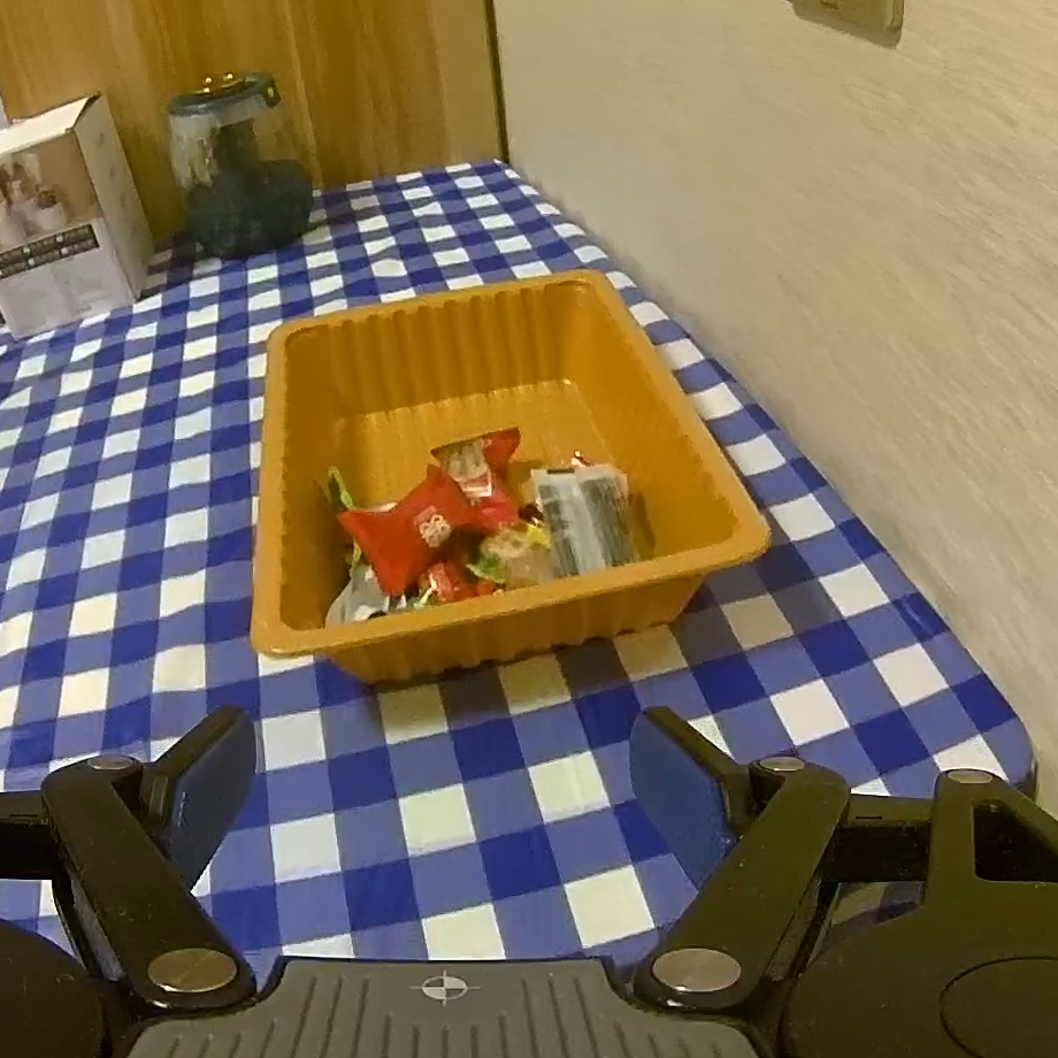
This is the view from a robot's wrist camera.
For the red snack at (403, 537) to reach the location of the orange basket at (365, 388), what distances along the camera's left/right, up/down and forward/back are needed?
left by 3.1 cm, up by 9.3 cm, forward by 13.3 cm
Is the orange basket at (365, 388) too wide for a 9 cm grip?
yes
